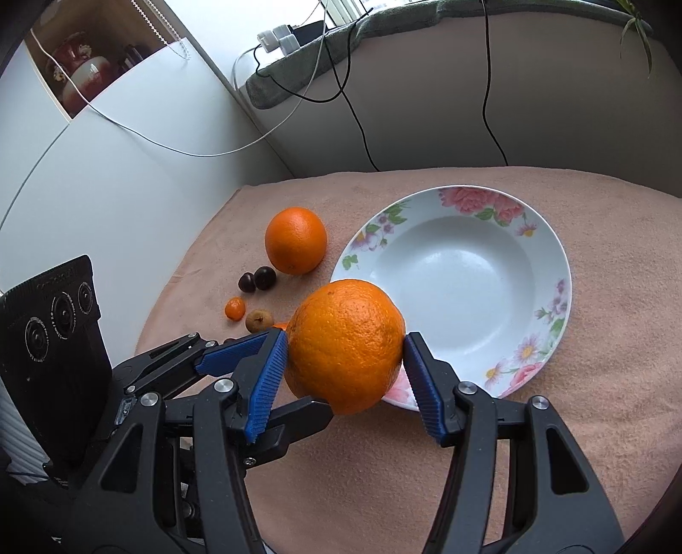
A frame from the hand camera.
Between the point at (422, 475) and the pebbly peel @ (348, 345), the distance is 0.11m.
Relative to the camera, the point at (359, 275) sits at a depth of 0.22m.
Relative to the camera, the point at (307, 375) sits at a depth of 0.11m.
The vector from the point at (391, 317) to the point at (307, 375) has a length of 0.05m.
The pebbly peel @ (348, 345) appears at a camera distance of 0.10m.
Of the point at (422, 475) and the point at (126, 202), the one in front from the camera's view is the point at (422, 475).
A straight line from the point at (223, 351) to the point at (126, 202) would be 0.41m long.
